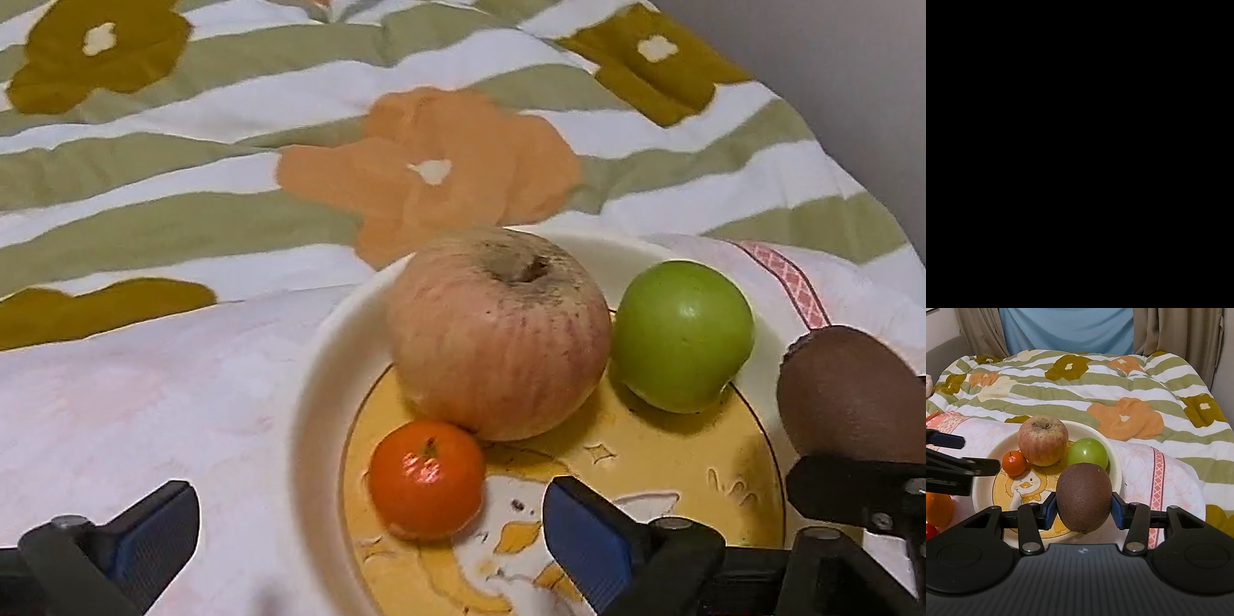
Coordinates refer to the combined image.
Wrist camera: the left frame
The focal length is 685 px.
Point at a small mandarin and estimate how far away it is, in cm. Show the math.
Pixel: (427, 480)
Endpoints: (426, 419), (426, 543)
Apparent size = 543 - 419 = 124 px
Real size ≈ 3.9 cm
Distance from the camera = focal length × real size / apparent size = 685 × 3.9 / 124 = 21.5 cm
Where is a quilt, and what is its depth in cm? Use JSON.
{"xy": [202, 105], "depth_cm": 67.7}
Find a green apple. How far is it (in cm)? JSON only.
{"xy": [683, 335], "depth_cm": 21.4}
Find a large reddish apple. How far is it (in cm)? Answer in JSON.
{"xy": [499, 334], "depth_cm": 19.2}
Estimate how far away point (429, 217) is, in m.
0.582
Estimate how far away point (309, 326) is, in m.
0.284
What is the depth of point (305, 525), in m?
0.194
